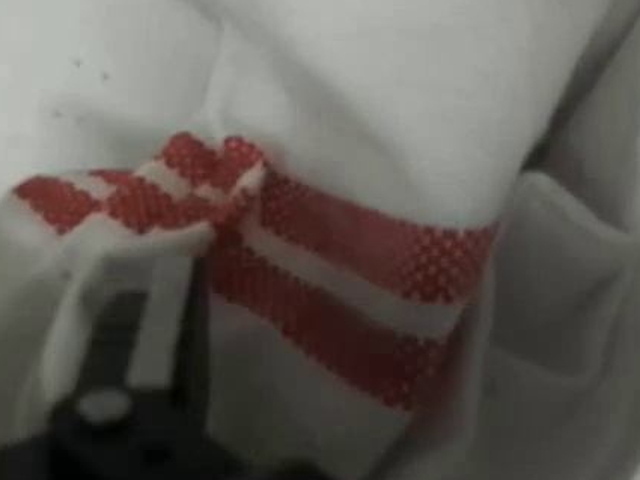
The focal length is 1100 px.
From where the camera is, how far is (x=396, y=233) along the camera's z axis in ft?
0.47

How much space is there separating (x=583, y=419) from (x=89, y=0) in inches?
4.28

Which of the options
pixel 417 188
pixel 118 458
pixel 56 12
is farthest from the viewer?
pixel 56 12

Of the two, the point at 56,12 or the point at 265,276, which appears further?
the point at 56,12

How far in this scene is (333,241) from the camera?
0.488 feet

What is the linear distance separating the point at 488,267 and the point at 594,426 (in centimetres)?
2.9

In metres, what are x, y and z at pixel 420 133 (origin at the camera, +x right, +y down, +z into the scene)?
(0.013, -0.014, 0.140)

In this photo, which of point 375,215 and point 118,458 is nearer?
point 118,458

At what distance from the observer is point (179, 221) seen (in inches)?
6.12

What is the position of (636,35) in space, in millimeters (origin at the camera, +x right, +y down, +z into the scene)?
(42, -27, 145)

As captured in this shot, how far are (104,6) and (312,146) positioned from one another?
63mm

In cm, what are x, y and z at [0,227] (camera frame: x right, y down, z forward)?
(-4.6, -0.2, 15.8)

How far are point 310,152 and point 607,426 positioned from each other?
5.7 centimetres

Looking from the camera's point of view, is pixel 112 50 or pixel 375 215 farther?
pixel 112 50

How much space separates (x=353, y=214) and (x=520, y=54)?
30 millimetres

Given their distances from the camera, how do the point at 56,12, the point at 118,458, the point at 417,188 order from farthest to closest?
the point at 56,12
the point at 417,188
the point at 118,458

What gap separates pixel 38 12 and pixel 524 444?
11.0 cm

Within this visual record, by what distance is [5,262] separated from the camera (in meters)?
0.16

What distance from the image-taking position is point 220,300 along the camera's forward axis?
0.514ft

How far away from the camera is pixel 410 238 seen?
142mm

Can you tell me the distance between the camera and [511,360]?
15.4 cm

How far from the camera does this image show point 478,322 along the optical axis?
149 millimetres

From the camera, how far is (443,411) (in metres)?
0.15
